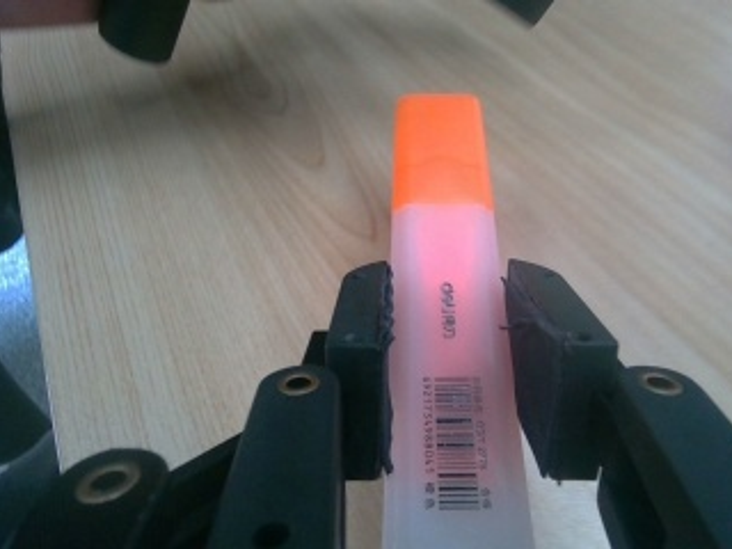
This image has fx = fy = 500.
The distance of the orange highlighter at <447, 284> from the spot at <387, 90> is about 13.5 centimetres.
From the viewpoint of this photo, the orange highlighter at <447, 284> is 9.1 centimetres away.
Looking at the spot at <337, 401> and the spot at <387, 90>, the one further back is the spot at <387, 90>.
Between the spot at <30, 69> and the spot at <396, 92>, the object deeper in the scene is the spot at <30, 69>.
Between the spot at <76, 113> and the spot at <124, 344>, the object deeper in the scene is the spot at <76, 113>.
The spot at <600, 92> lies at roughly 18.8 centimetres from the camera.
